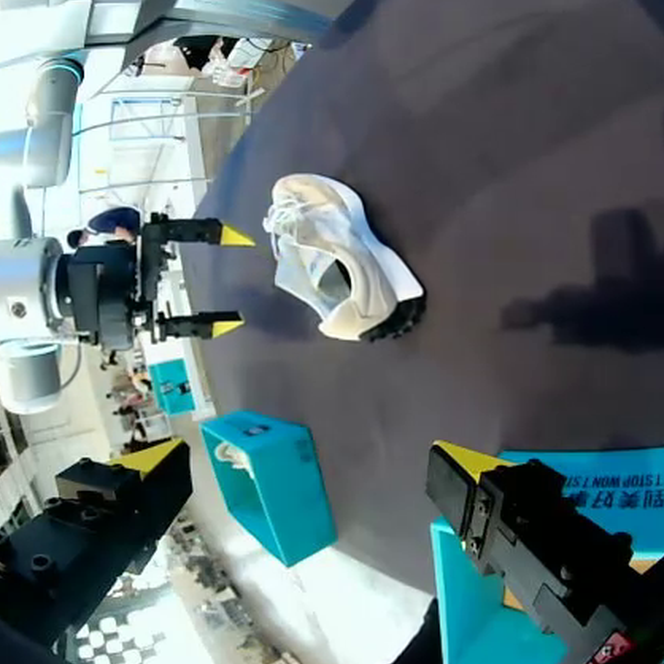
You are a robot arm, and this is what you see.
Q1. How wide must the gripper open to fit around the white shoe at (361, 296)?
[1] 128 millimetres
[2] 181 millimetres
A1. [1]

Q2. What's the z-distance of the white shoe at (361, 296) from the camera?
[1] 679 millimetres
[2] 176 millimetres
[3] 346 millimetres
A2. [3]

